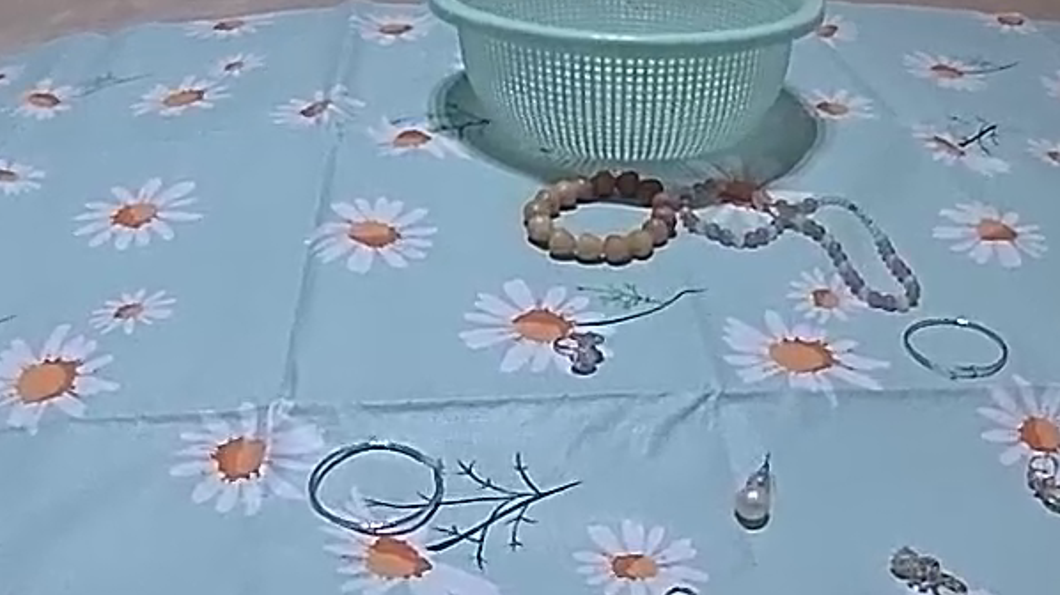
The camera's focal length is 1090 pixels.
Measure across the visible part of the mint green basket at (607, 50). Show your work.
Real span ~ 16.0 cm
Opposite edges: (461, 53), (787, 53)
Span in pixels = 787 - 461 = 326 px
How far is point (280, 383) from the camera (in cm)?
41.0
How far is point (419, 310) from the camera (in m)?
0.45
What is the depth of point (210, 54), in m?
0.71
